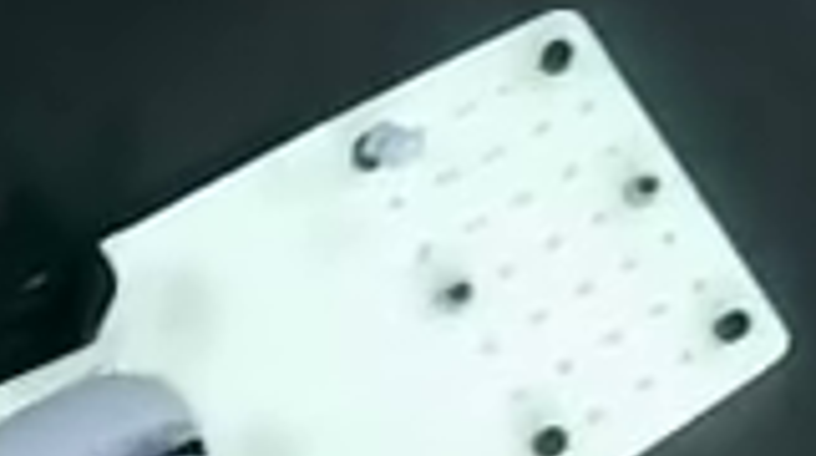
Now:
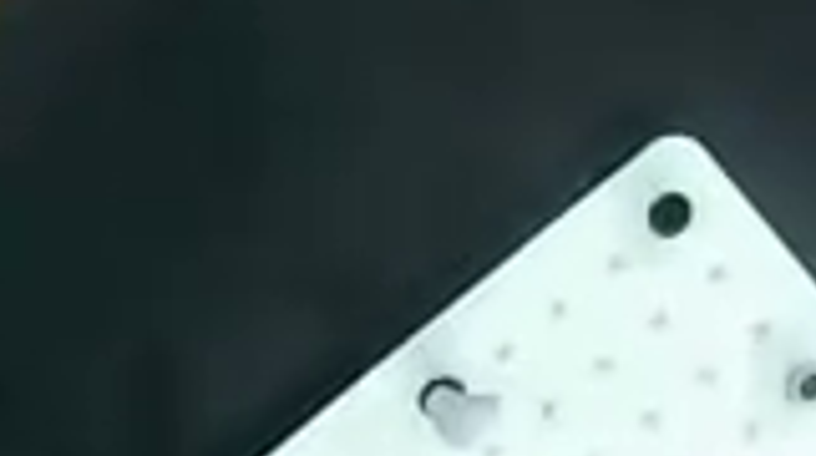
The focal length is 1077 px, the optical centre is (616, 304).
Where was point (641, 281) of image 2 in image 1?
[529, 101]
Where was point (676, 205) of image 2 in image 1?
[562, 51]
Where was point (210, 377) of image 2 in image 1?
[172, 122]
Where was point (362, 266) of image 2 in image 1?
[316, 59]
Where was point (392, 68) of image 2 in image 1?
out of view
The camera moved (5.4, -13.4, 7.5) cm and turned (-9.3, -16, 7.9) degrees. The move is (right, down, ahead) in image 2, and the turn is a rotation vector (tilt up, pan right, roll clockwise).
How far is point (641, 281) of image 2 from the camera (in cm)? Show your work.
Same point in image 1: (529, 101)
Lens distortion: small
Corrected for the turn = (529, 101) rotated by (9.3, 16, -7.9) degrees = (794, -99)
Parallax in y = -99 - 281 = -380 px
Pixels from centre = -99 - 304 = -403 px
Depth = (focal length * move down - pixels from centre * move ahead) / parallax = (1077 * (-13.4) - (-403) * 7.5) / (-380) = (-14431.8 - (-3022.5)) / (-380) = -11409.3 / (-380) = 30.0 cm
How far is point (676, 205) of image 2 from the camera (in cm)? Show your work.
Same point in image 1: (562, 51)
Lens distortion: small
Corrected for the turn = (562, 51) rotated by (9.3, 16, -7.9) degrees = (822, -162)
Parallax in y = -162 - 205 = -367 px
Pixels from centre = -162 - 304 = -466 px
Depth = (focal length * move down - pixels from centre * move ahead) / parallax = (1077 * (-13.4) - (-466) * 7.5) / (-367) = (-14431.8 - (-3495)) / (-367) = -10936.8 / (-367) = 29.8 cm
